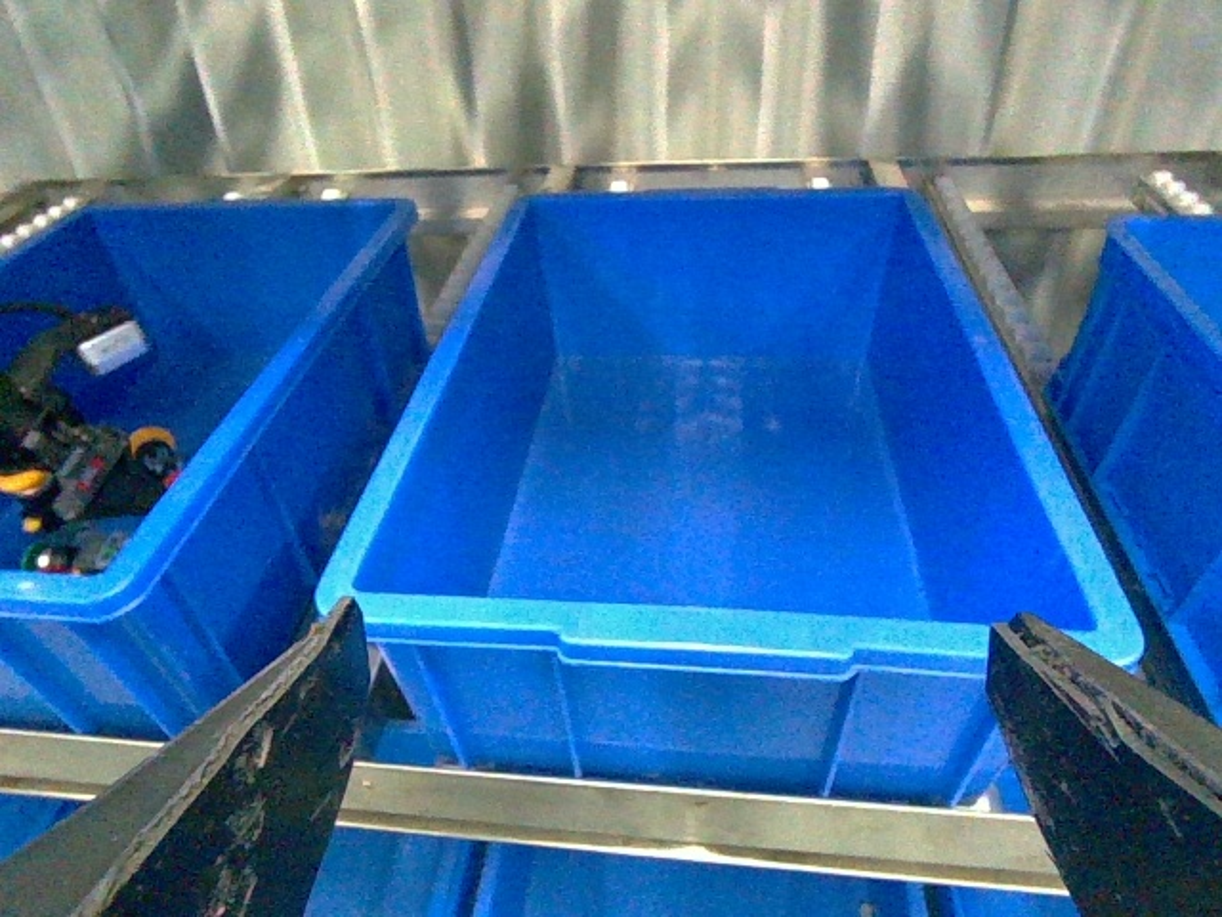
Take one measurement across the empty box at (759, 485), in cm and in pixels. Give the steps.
Real size ≈ 35.7 cm
Endpoints: (384, 455), (1084, 511)
Apparent size = sqrt((1084 - 384)^2 + (511 - 455)^2) = 702 px
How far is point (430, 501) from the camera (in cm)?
44.6
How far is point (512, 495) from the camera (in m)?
0.63
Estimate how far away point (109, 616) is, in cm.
35.4
